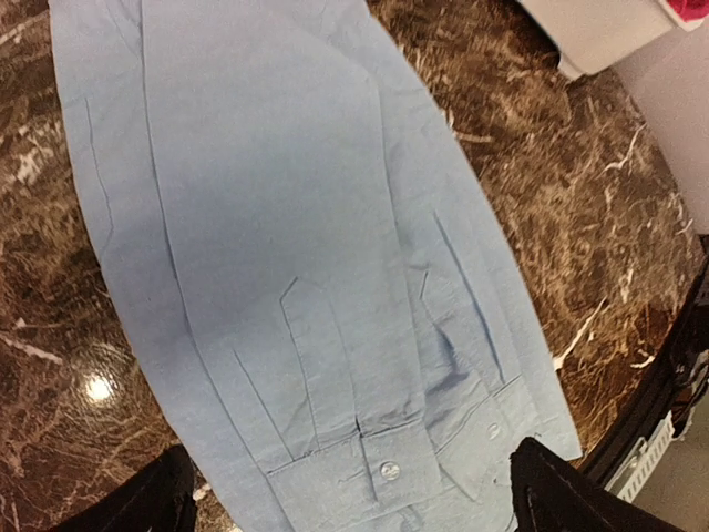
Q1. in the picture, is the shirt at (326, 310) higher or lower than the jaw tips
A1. higher

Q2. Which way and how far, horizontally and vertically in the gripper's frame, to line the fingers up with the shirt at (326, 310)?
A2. 1.5 cm to the left, then 3.1 cm down

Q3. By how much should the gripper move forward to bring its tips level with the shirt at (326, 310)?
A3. about 13.8 cm

